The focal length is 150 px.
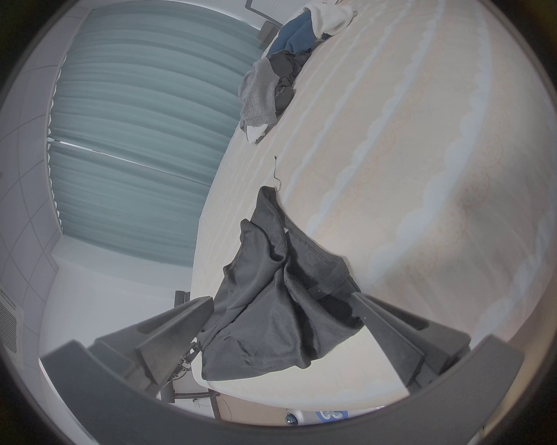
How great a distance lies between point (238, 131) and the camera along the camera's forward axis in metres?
0.86

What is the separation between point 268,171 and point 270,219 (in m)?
0.12

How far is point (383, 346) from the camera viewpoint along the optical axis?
0.05 meters

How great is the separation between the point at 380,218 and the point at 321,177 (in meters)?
0.08

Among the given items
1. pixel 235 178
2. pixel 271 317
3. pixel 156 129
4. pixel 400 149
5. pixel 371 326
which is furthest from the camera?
pixel 156 129

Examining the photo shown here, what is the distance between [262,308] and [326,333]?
0.293 ft

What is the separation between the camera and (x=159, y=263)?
6.850 feet

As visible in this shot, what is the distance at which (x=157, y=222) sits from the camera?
167.7 centimetres

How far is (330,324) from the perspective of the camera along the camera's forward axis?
93mm

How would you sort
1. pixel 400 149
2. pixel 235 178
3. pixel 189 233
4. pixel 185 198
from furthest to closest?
pixel 189 233, pixel 185 198, pixel 235 178, pixel 400 149

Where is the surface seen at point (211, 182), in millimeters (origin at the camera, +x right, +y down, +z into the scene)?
(-769, -462, 1610)

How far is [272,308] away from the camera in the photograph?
14.5 cm

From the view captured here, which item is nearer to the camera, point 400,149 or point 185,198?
point 400,149

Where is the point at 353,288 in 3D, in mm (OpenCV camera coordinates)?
(54, 47, 96)

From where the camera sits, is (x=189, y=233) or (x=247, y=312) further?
(x=189, y=233)

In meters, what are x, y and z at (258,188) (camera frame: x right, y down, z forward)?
(-0.039, -0.069, 0.297)

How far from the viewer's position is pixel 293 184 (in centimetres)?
20.2

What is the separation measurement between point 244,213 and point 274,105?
0.26m

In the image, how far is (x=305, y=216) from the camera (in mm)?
168

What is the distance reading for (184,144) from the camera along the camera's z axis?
1.26 meters

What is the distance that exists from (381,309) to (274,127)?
0.38 metres

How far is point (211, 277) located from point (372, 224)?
0.51 meters
